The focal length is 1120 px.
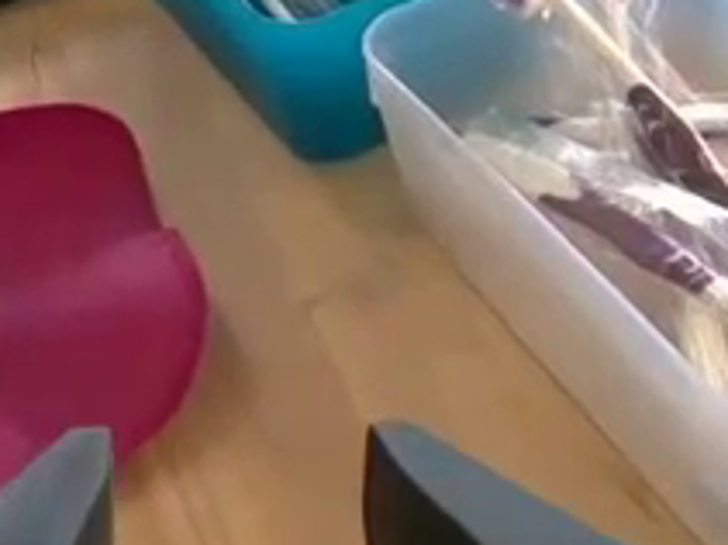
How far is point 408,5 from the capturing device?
34.6cm

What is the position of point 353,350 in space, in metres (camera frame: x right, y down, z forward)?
(-0.005, 0.024, 0.347)

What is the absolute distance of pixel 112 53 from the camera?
1.536 ft

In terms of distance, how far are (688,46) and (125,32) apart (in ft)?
0.751

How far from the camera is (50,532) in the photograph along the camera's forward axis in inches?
3.00

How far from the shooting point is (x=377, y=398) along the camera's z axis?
1.096ft

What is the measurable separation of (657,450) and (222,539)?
0.113 m

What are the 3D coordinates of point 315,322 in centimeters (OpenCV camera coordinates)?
(-1.7, 1.6, 35.6)

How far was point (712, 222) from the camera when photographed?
11.04 inches

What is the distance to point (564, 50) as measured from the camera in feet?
1.109

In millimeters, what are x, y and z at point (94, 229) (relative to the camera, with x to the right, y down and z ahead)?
(-93, -15, 377)

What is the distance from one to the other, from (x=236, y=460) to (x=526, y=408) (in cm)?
8.2

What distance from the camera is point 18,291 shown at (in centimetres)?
34.8

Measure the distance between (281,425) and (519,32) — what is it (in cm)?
13.6

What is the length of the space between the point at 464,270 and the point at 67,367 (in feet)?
0.412

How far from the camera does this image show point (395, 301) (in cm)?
35.9

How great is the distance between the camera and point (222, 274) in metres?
0.374

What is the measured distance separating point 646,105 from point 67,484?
0.265 metres
